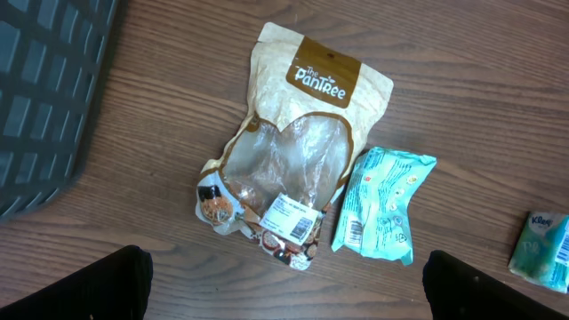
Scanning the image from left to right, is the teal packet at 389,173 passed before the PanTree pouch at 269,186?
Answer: No.
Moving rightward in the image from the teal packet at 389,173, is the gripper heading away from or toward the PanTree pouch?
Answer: Away from.
